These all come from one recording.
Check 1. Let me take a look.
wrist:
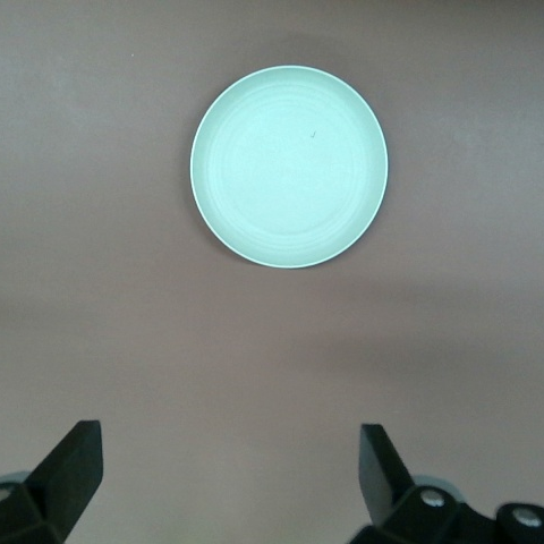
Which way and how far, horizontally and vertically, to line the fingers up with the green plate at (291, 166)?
Right by 1.8 inches and up by 5.7 inches
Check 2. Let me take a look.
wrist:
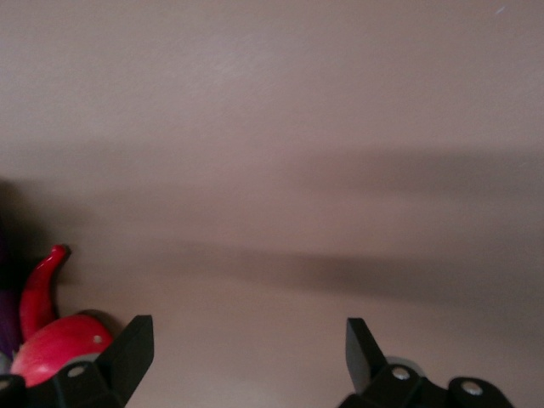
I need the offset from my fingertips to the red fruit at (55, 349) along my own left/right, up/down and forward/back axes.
Left by 6.8 inches, down by 3.0 inches and forward by 4.2 inches
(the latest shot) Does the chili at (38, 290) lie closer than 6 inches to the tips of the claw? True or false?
False
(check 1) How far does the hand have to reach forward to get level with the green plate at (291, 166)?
14.7 inches
